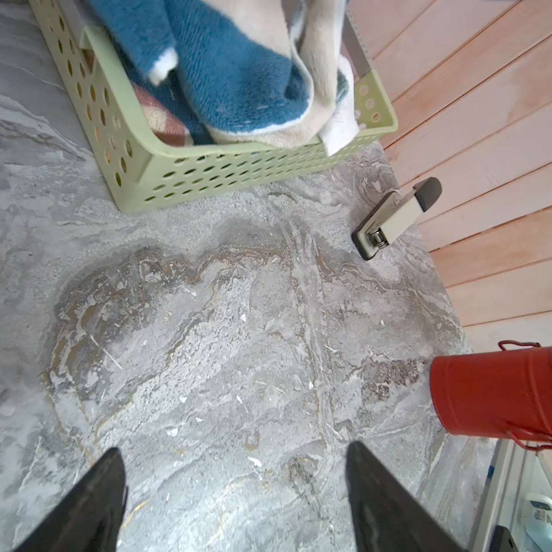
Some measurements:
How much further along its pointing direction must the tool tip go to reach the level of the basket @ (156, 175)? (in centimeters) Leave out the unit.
11.9
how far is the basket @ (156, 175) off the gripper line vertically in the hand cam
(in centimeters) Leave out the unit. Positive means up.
6.1
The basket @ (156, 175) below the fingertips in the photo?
no
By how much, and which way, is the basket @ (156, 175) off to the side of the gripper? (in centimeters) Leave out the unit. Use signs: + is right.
-4.2
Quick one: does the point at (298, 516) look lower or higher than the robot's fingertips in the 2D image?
lower
